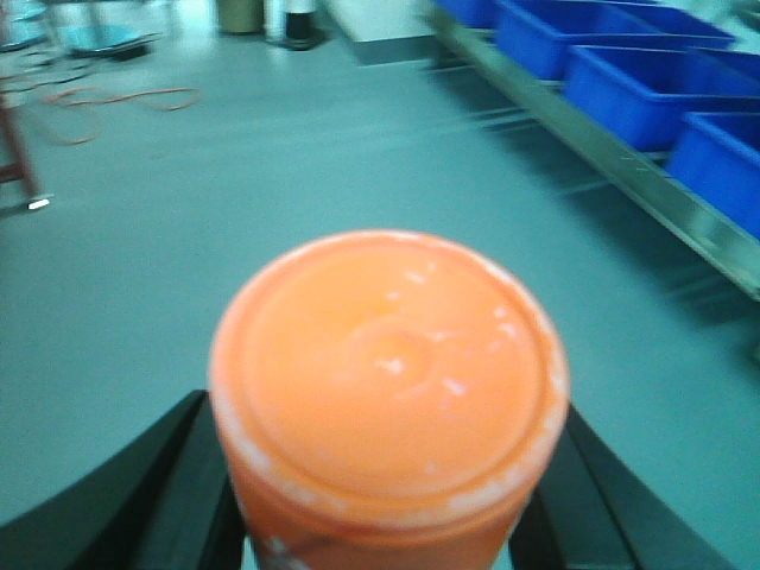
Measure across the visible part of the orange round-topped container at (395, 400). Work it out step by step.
Real size ≈ 5.4 cm
Opposite edges: (211, 400), (568, 400)
Size in the image = 568 − 211 = 357 px
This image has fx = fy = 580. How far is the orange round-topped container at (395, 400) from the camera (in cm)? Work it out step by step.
Distance from the camera = focal length × real size ÷ size in the image = 580 × 5.4 ÷ 357 = 8.8 cm
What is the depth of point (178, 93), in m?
2.43
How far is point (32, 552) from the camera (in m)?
0.07
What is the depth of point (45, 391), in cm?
131.4
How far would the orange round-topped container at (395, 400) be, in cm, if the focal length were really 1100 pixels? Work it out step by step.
Distance from the camera = focal length × real size ÷ size in the image = 1100 × 5.4 ÷ 357 = 16.6 cm
